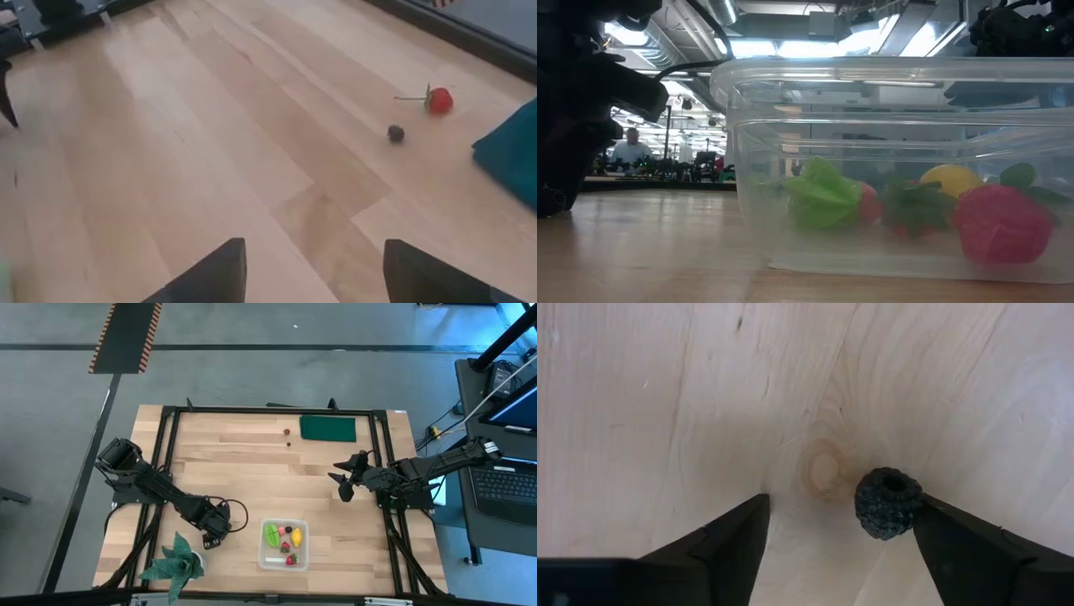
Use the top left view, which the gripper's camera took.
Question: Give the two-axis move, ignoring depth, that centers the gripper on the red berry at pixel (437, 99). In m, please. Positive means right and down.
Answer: [+0.133, -0.015]

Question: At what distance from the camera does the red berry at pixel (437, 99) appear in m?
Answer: 0.356

